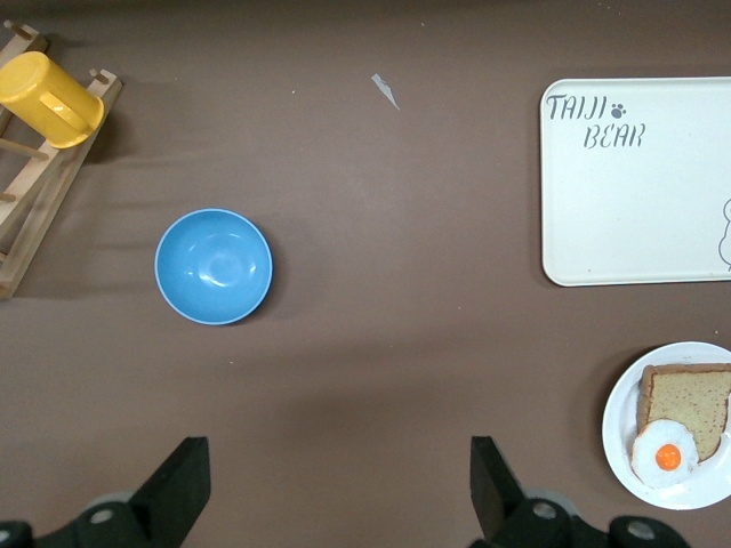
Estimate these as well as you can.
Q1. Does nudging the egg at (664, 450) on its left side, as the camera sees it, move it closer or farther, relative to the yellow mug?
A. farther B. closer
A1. A.

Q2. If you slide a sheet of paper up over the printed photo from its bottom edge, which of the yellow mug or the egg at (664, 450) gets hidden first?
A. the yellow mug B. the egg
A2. B.

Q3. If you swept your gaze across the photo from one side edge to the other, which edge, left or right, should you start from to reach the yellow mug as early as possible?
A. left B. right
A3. A.

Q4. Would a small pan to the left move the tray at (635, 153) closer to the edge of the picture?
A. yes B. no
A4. A.

